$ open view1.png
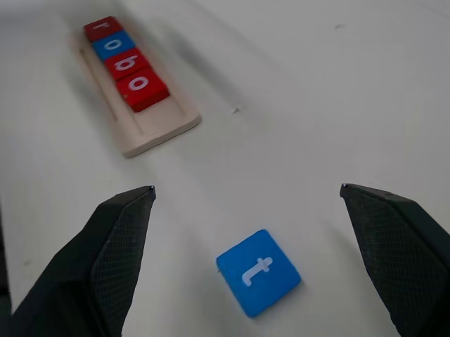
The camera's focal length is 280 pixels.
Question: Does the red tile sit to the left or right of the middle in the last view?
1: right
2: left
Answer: 2

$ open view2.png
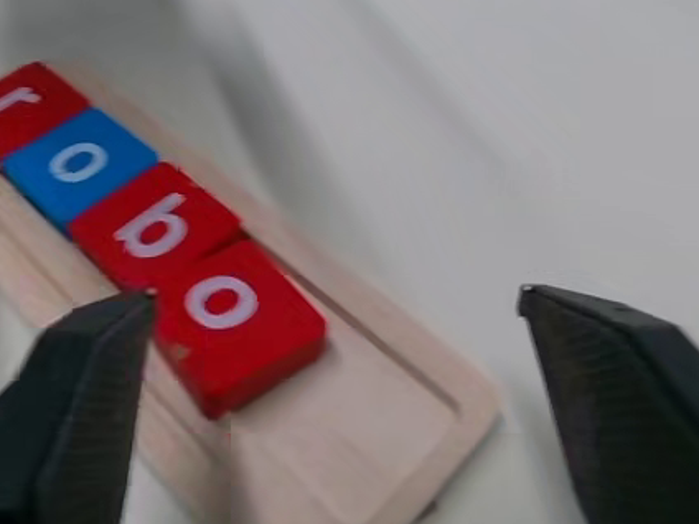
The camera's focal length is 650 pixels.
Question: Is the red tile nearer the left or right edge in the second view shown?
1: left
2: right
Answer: 1

